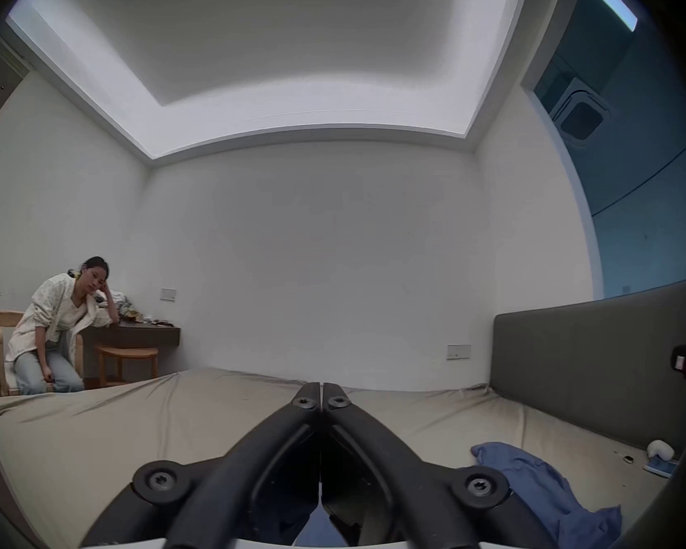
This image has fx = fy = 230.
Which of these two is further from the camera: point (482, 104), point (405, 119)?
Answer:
point (405, 119)
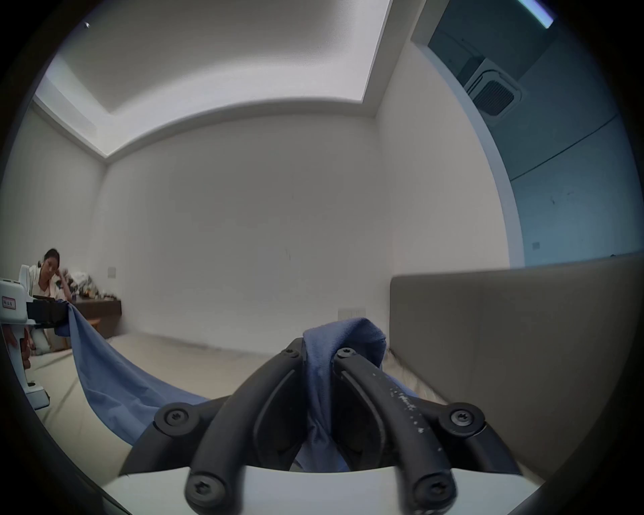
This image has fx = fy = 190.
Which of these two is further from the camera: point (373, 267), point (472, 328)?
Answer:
point (373, 267)
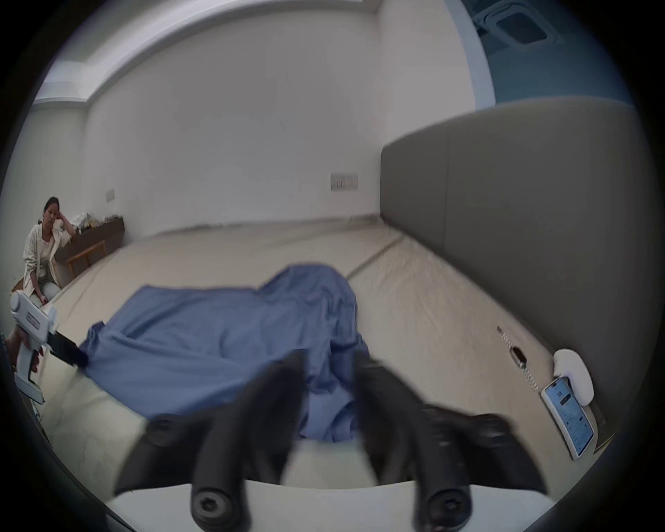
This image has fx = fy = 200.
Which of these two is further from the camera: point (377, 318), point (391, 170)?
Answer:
point (391, 170)
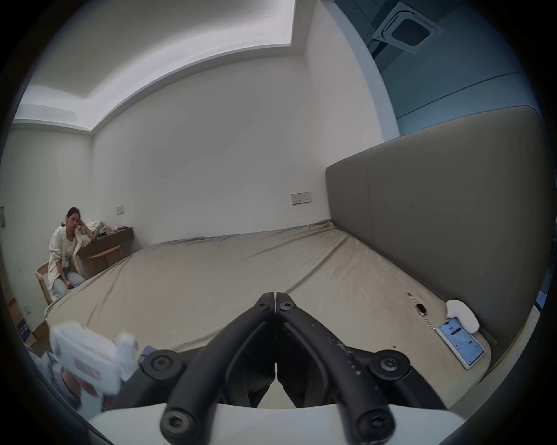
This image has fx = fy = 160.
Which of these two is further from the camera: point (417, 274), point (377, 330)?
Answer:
point (417, 274)
